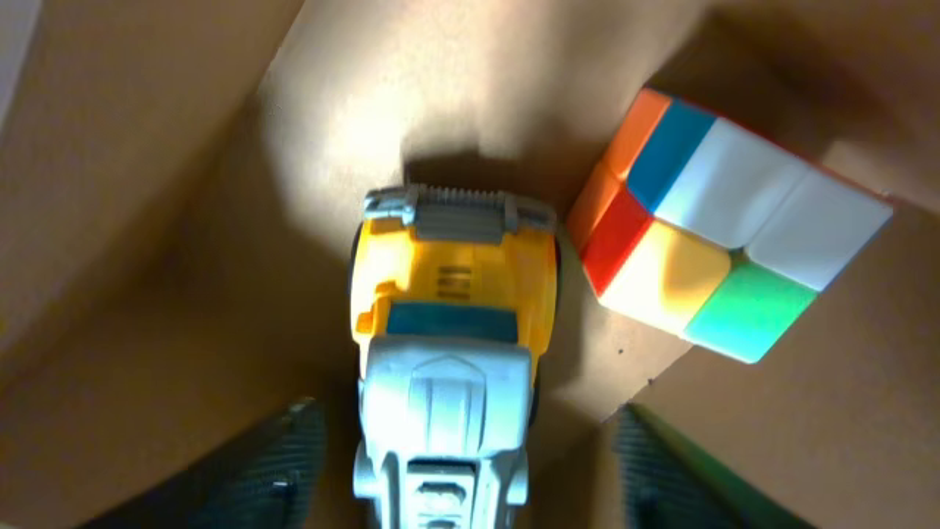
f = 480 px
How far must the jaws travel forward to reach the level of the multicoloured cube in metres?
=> approximately 0.030 m
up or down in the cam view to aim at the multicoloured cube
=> up
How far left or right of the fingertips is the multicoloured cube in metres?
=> 0.058 m right
